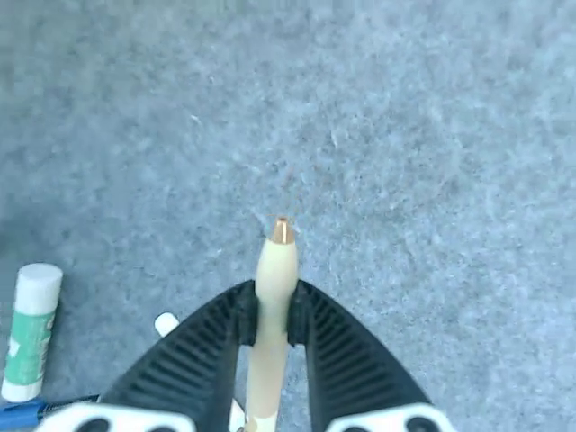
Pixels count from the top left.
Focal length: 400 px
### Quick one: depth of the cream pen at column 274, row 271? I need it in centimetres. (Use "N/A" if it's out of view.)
11.9

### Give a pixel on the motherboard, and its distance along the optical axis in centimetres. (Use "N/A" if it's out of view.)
N/A

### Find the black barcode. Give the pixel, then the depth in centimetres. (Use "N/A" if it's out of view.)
N/A

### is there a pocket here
no

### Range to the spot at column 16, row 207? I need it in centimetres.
23.3

